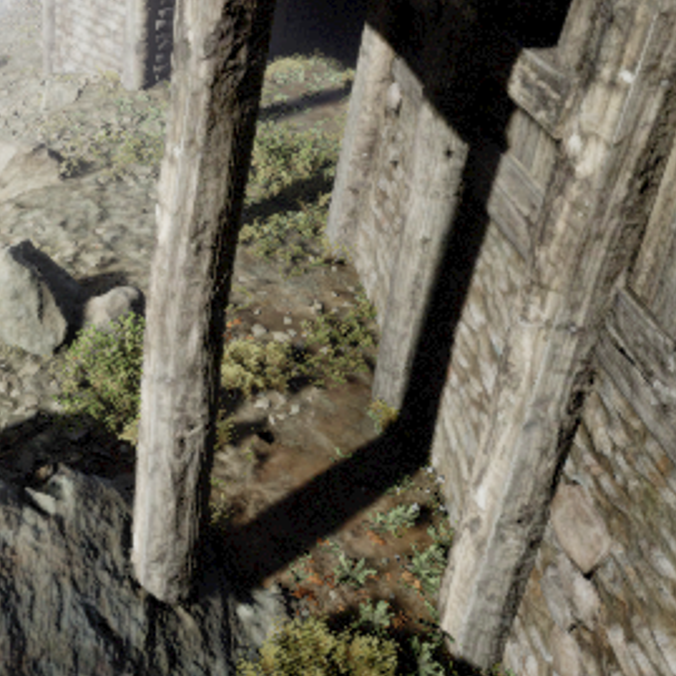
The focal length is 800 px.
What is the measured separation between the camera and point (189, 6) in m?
3.17

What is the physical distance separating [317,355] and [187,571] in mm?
3155

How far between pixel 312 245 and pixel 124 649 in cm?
561

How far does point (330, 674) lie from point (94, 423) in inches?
108

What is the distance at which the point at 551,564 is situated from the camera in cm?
489

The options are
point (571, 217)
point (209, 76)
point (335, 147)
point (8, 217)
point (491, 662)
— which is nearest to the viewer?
point (209, 76)

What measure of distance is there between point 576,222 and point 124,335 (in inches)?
176

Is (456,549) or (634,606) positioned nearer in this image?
(634,606)

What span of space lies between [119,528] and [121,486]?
41 centimetres

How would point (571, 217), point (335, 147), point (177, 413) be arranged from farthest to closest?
1. point (335, 147)
2. point (177, 413)
3. point (571, 217)

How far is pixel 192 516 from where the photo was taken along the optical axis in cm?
482

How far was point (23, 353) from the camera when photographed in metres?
7.41

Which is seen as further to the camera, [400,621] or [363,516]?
[363,516]

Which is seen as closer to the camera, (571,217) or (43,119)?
(571,217)

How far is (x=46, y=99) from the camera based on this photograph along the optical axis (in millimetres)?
12551

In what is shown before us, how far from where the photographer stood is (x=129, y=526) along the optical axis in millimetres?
5399

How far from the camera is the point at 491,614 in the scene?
539 centimetres

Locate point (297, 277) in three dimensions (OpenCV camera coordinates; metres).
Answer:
(-0.47, -0.71, 8.93)

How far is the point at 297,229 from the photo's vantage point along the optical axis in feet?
31.7

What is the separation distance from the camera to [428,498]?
6694 mm

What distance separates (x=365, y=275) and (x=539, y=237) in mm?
4697

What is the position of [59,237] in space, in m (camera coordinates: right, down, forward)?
(-3.26, -1.18, 9.04)

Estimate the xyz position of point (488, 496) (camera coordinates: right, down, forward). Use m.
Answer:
(0.82, 0.84, 4.98)
